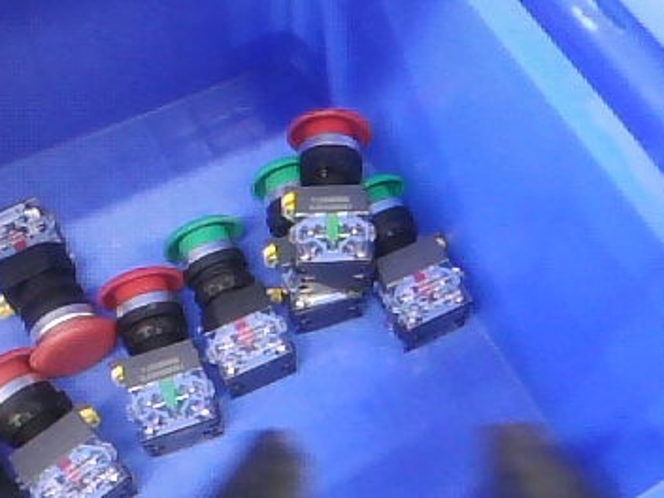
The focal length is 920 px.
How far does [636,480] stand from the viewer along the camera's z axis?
0.35 m

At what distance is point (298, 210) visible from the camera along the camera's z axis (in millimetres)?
398

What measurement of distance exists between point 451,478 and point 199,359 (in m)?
0.12

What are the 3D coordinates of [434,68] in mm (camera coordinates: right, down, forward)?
(41, -71, 366)

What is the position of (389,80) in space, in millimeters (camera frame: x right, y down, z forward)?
(26, -75, 411)

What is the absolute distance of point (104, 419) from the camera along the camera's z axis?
0.41 metres

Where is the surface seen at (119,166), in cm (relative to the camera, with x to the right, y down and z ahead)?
(-10.7, -4.1, 47.7)

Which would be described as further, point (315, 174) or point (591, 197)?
point (315, 174)

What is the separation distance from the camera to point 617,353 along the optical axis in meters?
0.33

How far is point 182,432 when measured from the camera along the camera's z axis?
0.39 meters

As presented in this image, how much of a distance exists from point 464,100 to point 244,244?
0.488ft

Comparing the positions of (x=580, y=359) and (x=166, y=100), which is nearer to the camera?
(x=580, y=359)

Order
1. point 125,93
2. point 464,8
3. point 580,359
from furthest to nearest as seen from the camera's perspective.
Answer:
point 125,93, point 580,359, point 464,8

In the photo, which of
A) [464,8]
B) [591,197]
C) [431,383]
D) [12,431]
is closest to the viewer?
[591,197]

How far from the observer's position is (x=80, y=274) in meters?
0.45

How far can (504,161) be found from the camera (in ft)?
1.13

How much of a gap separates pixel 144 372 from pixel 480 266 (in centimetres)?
15.2

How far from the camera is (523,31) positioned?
1.028 feet

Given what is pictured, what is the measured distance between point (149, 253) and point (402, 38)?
16.3cm

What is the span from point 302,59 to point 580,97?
22.8cm

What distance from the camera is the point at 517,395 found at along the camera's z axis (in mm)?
419

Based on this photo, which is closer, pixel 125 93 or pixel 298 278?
pixel 298 278

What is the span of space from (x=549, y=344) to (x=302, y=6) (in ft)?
0.69
